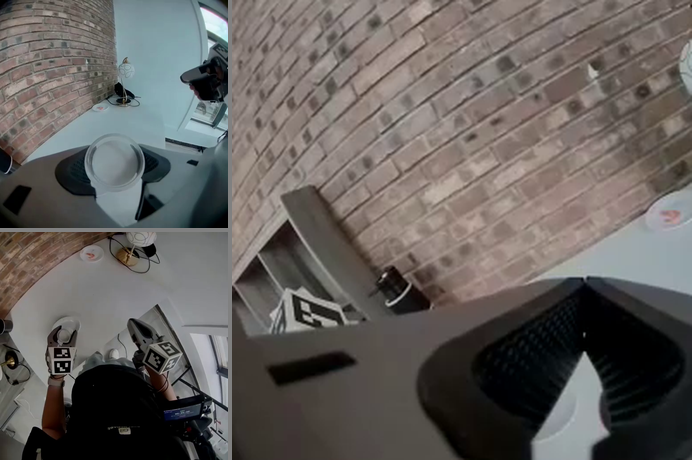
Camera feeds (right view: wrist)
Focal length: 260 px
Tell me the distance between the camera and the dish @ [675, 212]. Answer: 468 mm
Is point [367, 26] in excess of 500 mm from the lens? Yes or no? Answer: yes
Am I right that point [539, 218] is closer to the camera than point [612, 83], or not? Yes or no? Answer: no
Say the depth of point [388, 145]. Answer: 711 mm
